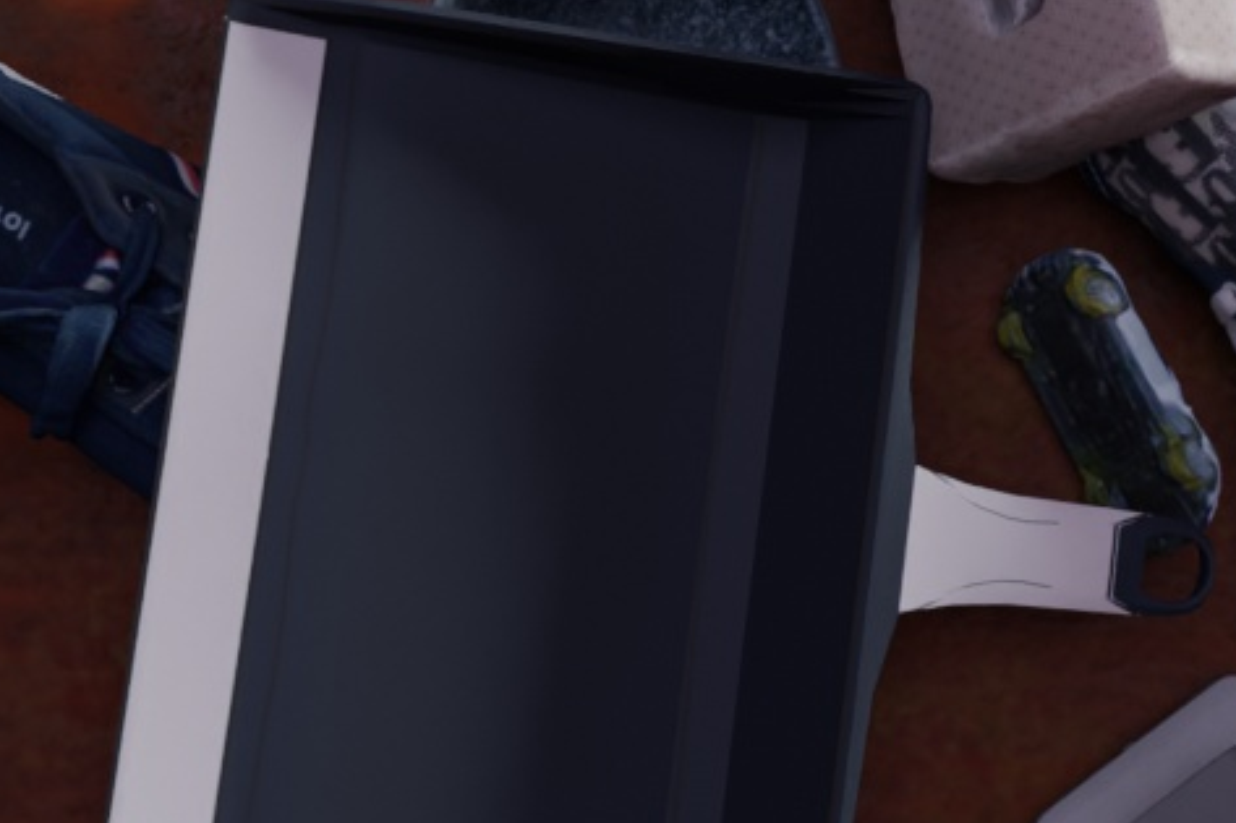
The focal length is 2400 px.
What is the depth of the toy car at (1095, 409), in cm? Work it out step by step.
Endpoints: (1049, 253), (1200, 534)
Physical size ≈ 9.0 cm
Apparent size = √((1200 - 1049)² + (534 - 253)²) = 319 px
Distance from the camera = focal length × physical size / apparent size = 2400 × 9.0 / 319 = 67.7 cm
